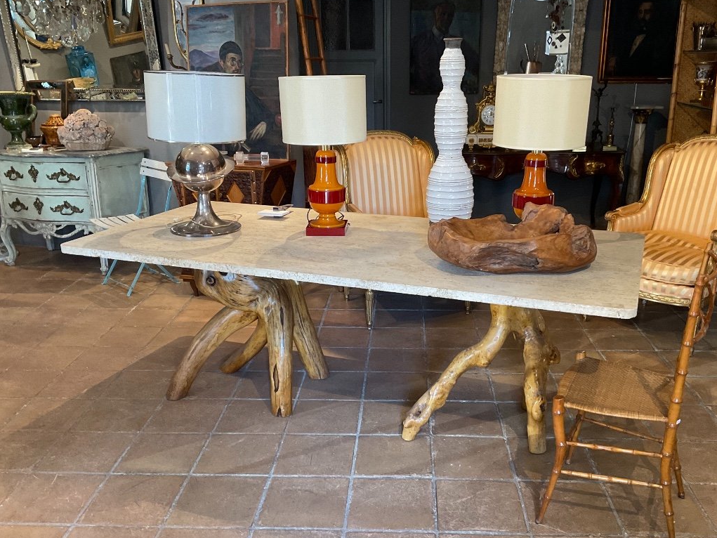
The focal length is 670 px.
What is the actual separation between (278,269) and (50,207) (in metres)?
3.36

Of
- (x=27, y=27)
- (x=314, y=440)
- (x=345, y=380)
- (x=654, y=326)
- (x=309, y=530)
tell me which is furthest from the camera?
(x=27, y=27)

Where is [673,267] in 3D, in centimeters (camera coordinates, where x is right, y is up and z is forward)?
(166, 1, 348)

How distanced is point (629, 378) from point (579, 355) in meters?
0.21

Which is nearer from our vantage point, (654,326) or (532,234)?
(532,234)

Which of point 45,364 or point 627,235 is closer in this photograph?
point 627,235

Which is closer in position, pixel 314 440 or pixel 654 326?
pixel 314 440

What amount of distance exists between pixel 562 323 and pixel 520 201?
4.98 feet

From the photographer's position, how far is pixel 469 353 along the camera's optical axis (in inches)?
105

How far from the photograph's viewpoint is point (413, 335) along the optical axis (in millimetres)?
3899

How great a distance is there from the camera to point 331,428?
2860 mm

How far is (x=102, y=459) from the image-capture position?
2664 millimetres

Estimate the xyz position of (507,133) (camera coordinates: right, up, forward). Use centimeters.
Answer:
(59, 53, 263)

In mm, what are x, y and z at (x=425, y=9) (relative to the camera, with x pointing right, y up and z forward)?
(610, 2365, 6134)

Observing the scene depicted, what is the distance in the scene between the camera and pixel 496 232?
260 cm

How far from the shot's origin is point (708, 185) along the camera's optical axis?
154 inches

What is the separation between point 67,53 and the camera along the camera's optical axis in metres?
5.30

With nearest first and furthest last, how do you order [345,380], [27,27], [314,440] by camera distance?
1. [314,440]
2. [345,380]
3. [27,27]

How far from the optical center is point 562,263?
7.43 feet

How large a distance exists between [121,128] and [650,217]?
13.1ft

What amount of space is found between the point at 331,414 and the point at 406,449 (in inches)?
17.3

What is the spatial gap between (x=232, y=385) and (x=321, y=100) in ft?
4.83

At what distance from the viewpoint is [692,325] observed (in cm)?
190
